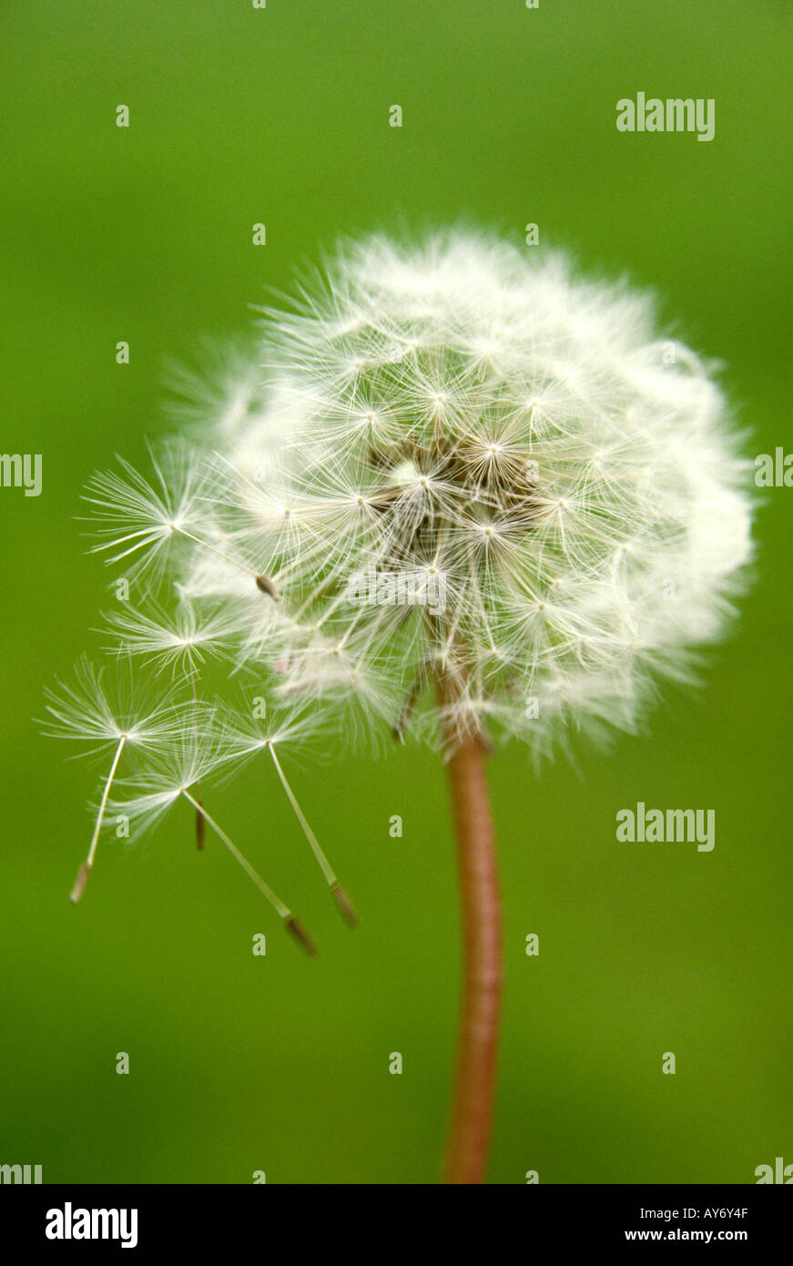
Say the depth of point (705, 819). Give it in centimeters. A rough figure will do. 11 centimeters
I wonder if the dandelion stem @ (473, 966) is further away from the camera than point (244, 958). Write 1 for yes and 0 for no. 0
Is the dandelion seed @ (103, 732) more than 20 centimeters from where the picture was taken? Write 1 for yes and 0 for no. 0
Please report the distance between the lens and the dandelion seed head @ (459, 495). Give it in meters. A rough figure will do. 0.07 meters
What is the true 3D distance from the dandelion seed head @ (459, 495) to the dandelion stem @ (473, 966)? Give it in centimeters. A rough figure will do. 3 centimeters
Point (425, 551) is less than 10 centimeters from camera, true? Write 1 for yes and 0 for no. 1
